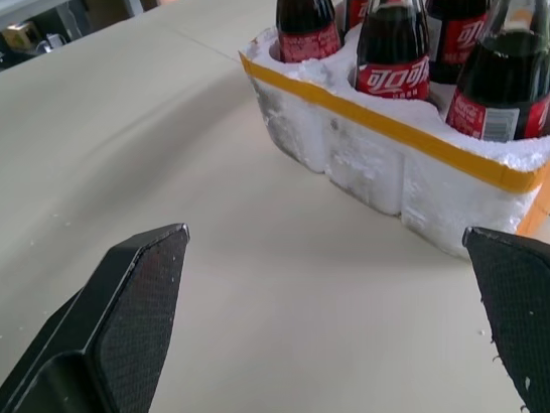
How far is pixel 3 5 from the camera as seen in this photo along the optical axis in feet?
3.696

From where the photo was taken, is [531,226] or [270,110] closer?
[531,226]

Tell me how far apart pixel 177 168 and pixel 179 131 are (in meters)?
0.067

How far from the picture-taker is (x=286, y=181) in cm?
36.9

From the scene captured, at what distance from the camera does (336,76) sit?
0.290 meters

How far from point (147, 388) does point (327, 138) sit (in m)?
0.261

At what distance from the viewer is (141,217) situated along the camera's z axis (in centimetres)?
36.7

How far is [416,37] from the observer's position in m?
0.250

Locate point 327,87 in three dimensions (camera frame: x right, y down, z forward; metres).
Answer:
(0.037, -0.084, 0.279)

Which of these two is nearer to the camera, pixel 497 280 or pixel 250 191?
pixel 497 280

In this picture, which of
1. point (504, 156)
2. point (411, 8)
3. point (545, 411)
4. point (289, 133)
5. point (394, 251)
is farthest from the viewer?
point (289, 133)

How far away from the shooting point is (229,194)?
37.0 cm

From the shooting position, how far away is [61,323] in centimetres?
6.1

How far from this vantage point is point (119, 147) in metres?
0.452

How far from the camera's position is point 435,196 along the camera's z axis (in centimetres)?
25.3

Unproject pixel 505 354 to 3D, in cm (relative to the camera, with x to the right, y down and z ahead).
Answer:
(4.9, 3.1, 8.4)

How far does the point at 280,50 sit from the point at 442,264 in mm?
211

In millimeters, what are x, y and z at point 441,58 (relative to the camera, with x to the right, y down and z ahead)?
(126, -112, 302)

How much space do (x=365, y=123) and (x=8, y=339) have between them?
1.022 ft

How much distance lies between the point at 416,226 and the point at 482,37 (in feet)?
0.433

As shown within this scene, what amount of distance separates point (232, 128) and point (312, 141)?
0.141 metres

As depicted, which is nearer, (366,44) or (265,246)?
(366,44)

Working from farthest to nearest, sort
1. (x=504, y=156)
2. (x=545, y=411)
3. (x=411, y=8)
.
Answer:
1. (x=411, y=8)
2. (x=504, y=156)
3. (x=545, y=411)
